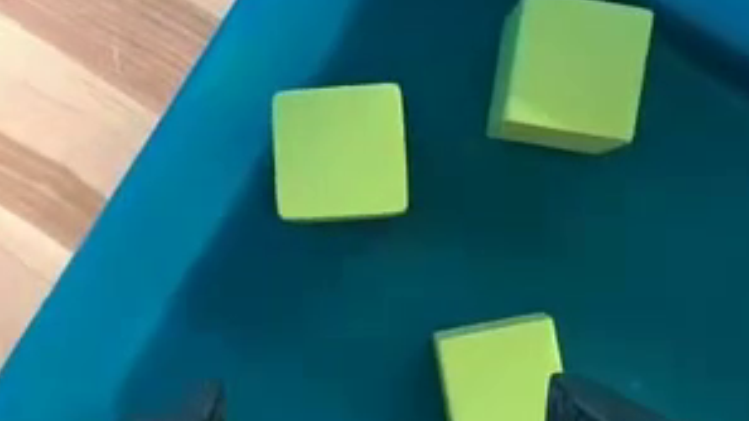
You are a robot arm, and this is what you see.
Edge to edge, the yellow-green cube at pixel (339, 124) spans 3cm.
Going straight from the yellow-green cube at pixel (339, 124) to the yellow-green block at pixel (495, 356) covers 7cm.
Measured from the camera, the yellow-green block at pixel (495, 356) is 20cm away.
